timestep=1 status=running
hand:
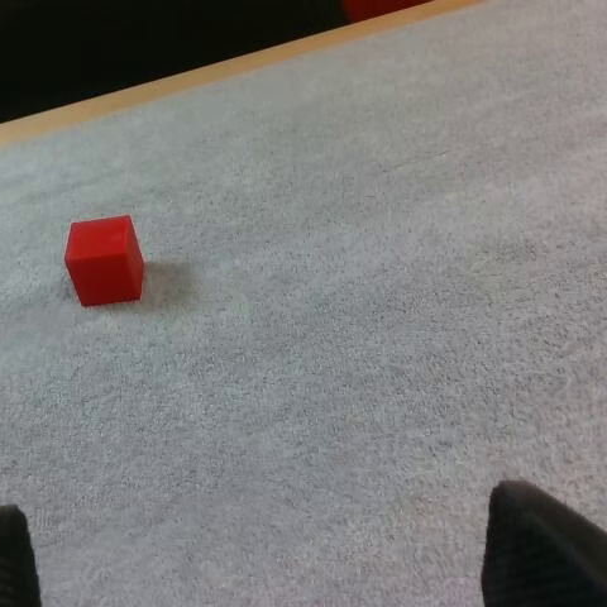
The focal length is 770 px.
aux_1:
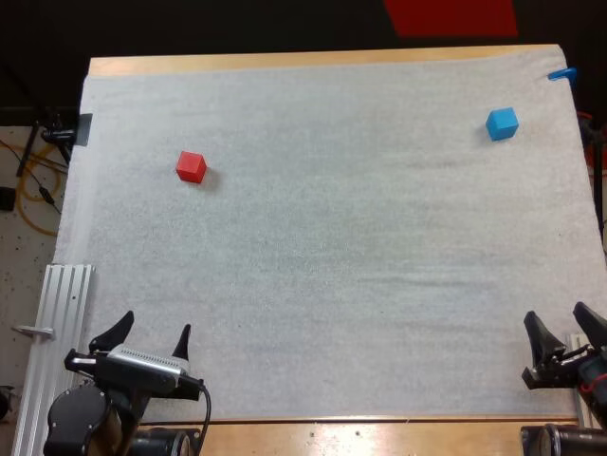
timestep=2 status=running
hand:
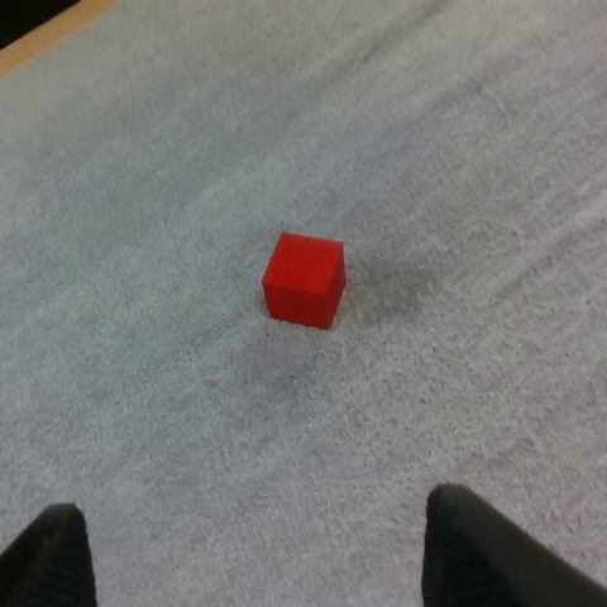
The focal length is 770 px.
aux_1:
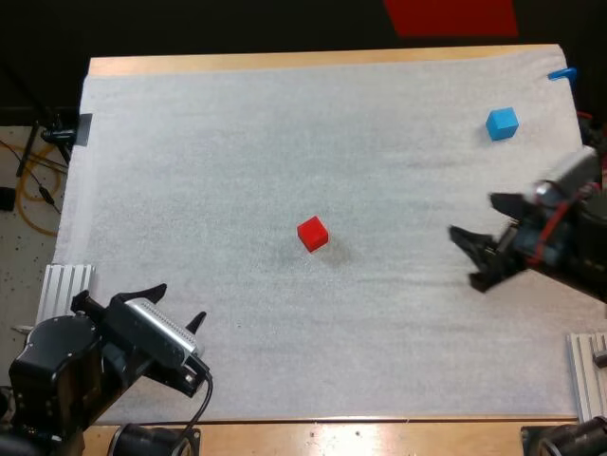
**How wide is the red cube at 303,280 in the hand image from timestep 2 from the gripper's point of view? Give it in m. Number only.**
0.051

